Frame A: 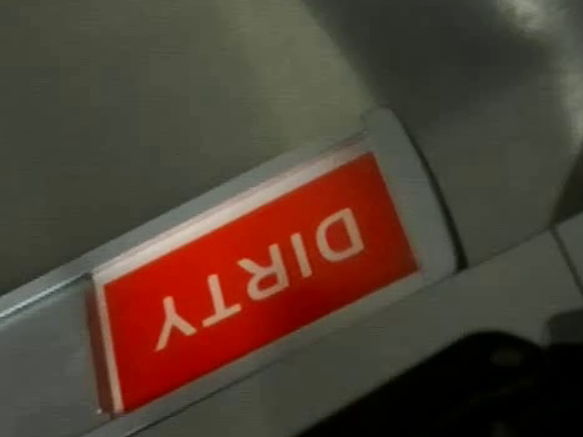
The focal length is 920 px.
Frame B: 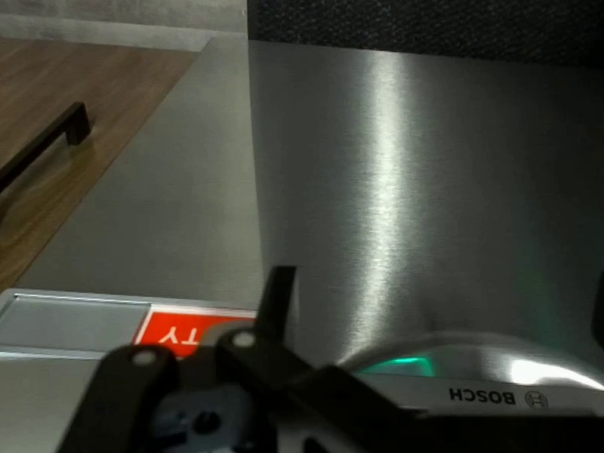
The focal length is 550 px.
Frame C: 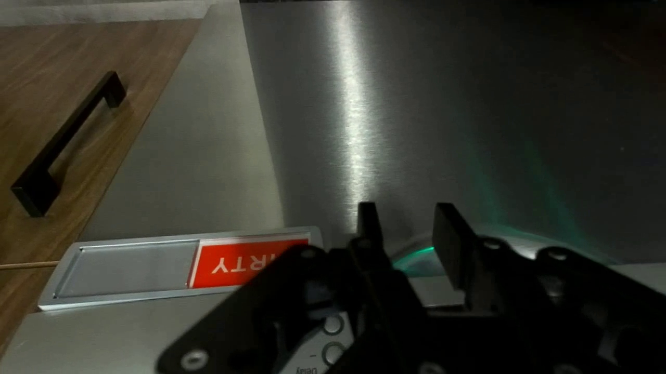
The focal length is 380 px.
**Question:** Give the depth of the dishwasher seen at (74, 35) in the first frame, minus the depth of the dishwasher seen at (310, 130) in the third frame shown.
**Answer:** -95 millimetres.

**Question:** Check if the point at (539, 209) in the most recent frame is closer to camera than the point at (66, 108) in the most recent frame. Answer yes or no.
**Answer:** Yes.

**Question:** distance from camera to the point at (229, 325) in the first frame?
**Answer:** About 218 millimetres.

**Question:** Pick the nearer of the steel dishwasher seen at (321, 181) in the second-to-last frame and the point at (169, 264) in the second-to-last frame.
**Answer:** The point at (169, 264) in the second-to-last frame.

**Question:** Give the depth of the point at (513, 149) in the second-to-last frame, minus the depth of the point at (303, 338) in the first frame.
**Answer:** 369 millimetres.

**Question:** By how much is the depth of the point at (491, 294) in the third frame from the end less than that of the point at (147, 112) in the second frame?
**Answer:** 466 millimetres.

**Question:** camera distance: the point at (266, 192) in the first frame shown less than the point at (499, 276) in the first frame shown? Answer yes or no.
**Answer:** No.

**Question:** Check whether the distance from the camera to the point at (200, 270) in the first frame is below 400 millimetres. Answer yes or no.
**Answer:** Yes.

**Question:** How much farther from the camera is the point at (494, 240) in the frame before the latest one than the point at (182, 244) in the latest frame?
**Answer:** 157 millimetres.

